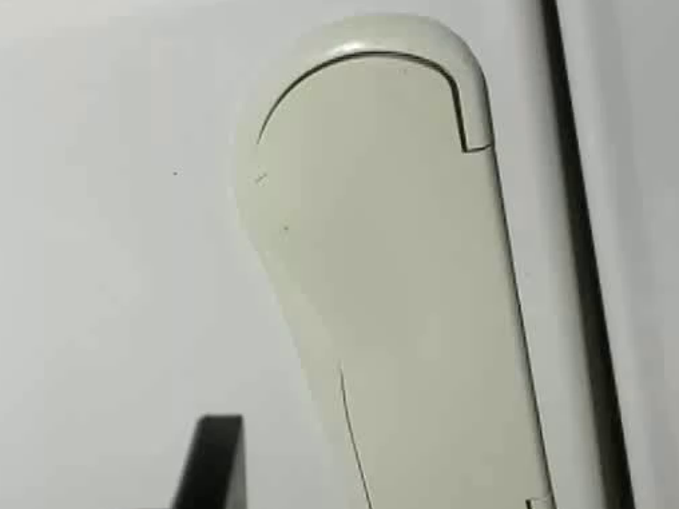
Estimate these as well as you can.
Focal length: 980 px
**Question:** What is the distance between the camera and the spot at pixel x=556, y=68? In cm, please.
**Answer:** 46.9

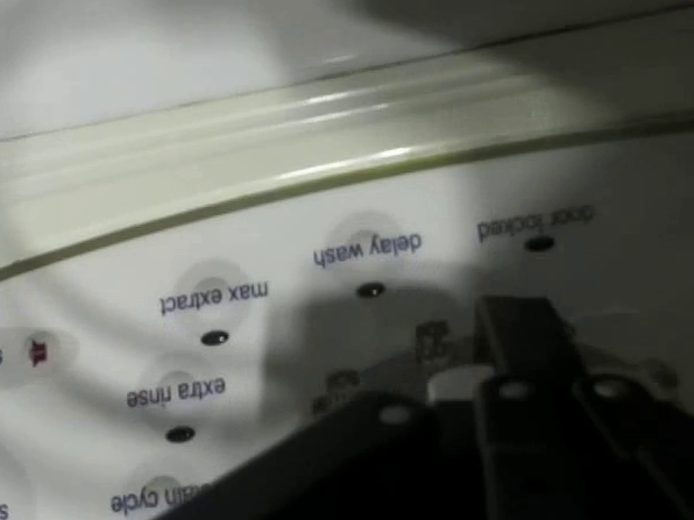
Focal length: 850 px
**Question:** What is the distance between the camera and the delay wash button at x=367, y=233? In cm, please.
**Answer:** 18.8

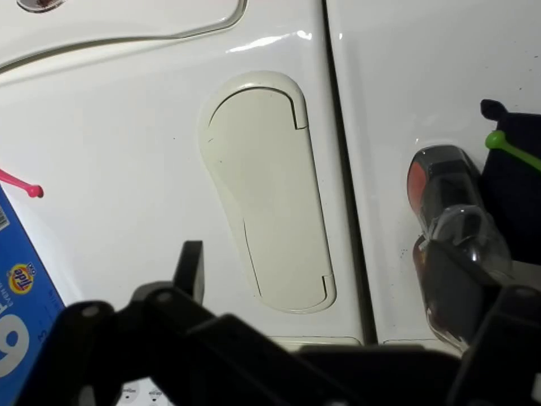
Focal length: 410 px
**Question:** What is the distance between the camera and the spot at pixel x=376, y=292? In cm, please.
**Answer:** 56.2

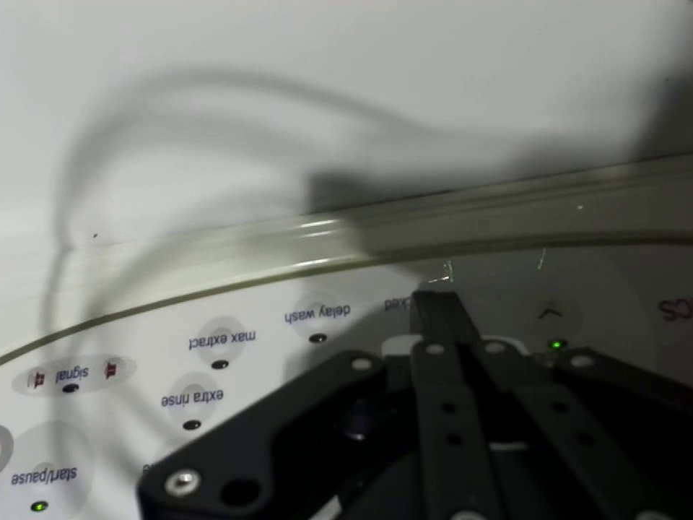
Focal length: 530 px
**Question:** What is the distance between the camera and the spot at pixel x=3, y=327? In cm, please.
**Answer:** 20.5

